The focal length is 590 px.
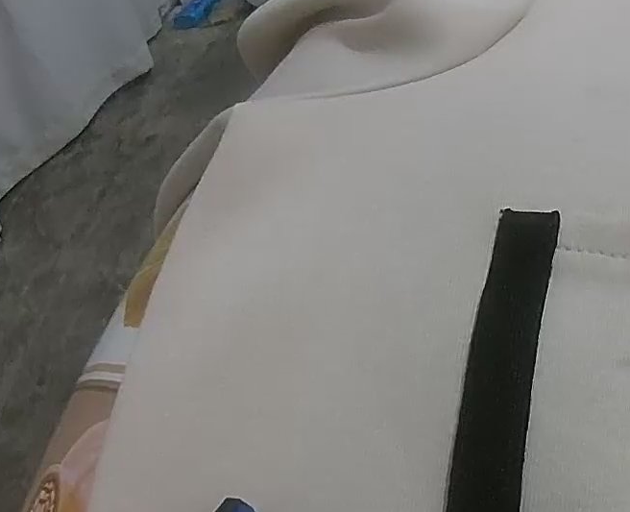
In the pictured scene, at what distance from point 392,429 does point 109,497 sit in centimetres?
7.6

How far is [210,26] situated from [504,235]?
5.298ft

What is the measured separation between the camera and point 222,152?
0.749 ft

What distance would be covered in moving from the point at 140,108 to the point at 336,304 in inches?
52.97

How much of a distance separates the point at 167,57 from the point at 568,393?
5.239ft

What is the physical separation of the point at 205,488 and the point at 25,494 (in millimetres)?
821

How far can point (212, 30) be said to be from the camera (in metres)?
1.569

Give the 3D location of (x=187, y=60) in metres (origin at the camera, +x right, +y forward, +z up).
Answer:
(-0.358, 1.479, 0.510)

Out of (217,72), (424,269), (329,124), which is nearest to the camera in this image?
(424,269)

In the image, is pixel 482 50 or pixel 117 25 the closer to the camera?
pixel 482 50

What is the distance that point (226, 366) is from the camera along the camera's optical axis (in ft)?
0.509

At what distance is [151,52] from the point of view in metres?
1.580

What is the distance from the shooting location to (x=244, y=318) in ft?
0.543

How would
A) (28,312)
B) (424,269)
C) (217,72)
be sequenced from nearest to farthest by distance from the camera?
(424,269)
(28,312)
(217,72)

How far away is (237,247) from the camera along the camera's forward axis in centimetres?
18.8

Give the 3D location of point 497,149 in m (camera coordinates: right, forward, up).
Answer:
(0.058, 0.183, 0.035)

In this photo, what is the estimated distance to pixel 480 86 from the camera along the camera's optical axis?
211mm

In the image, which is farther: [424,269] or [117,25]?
[117,25]

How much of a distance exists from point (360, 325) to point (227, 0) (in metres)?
1.723

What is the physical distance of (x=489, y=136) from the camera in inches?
7.42

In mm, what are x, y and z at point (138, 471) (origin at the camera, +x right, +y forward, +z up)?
(-48, 140, -52)

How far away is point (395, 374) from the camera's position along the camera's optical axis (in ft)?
0.453

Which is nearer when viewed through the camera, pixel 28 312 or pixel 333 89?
pixel 333 89
